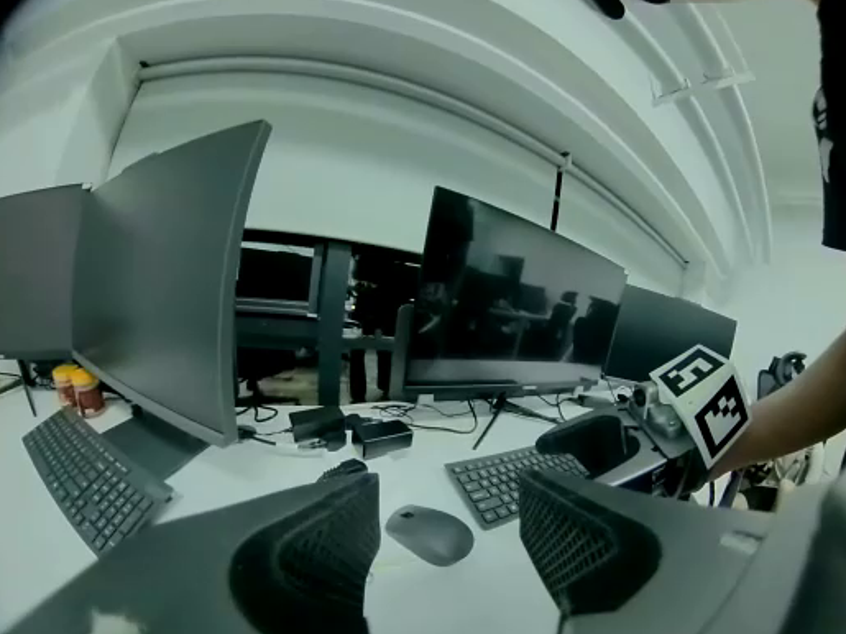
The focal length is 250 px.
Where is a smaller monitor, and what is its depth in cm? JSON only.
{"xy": [659, 327], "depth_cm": 68.2}
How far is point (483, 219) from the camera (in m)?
0.407
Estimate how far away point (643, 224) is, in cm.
123.7
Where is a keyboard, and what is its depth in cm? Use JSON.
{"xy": [488, 483], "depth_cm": 36.7}
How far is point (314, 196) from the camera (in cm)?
62.6
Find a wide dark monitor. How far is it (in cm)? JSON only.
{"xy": [516, 307], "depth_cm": 49.7}
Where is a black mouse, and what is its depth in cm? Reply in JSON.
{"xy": [429, 532], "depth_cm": 25.8}
